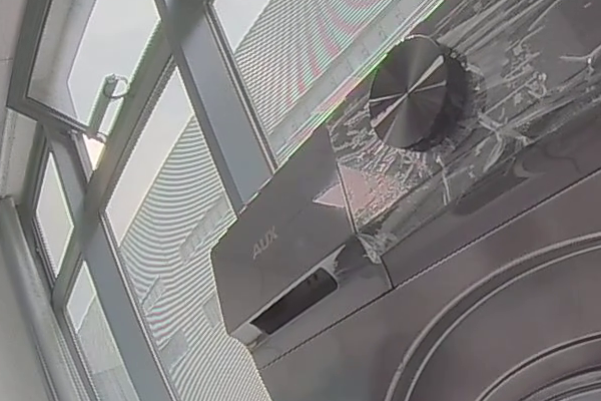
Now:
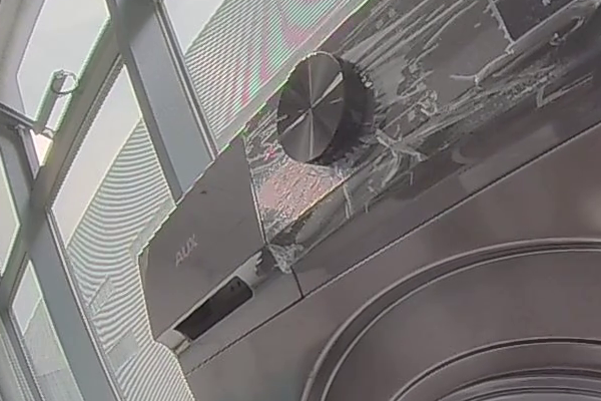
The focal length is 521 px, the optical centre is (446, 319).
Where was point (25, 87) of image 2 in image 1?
[76, 93]
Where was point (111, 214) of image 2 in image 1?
[162, 215]
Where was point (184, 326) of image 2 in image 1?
[261, 320]
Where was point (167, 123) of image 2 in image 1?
[221, 124]
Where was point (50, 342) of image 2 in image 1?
[104, 340]
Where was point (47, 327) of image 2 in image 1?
[101, 326]
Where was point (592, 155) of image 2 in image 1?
out of view
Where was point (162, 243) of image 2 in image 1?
[237, 237]
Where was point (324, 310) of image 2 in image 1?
[414, 300]
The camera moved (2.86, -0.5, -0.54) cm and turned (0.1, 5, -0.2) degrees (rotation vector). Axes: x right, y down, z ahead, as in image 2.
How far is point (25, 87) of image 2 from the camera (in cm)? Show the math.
In image 1: (76, 93)
Lens distortion: too large to triangulate
Estimated depth ≈ 208.7 cm
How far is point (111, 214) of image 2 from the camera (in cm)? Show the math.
In image 1: (162, 215)
Lens distortion: too large to triangulate
Estimated depth ≈ 192.7 cm
